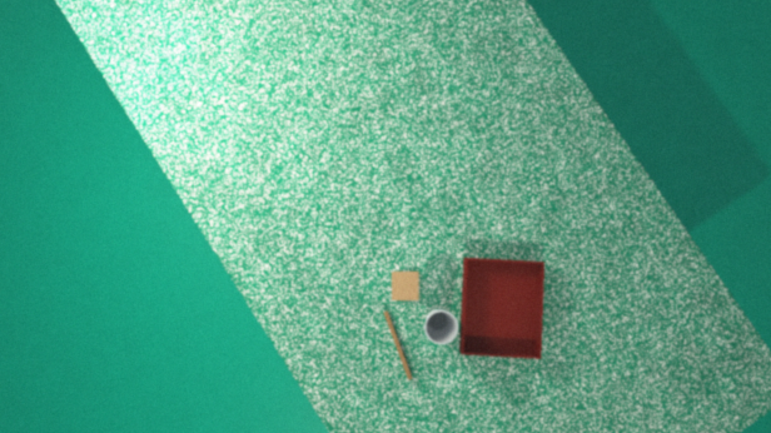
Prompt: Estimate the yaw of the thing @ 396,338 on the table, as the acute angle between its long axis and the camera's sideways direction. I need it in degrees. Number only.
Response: 70

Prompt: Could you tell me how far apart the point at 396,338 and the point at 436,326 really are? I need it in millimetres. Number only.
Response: 90

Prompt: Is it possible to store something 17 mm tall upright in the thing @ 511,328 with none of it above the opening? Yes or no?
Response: yes

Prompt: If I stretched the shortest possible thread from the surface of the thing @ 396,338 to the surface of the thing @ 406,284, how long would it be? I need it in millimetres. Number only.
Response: 24

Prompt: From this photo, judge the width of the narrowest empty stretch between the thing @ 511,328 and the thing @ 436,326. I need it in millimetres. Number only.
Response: 23

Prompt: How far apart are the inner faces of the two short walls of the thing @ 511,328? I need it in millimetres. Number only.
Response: 192

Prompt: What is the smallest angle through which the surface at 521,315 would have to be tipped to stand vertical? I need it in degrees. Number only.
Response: 90

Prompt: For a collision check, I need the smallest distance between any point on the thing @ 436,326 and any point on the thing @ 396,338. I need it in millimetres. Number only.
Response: 68

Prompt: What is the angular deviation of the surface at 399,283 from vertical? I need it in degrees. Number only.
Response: 79

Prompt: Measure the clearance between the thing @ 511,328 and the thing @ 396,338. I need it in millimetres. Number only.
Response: 114

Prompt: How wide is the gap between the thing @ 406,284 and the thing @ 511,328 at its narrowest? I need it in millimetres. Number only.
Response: 92

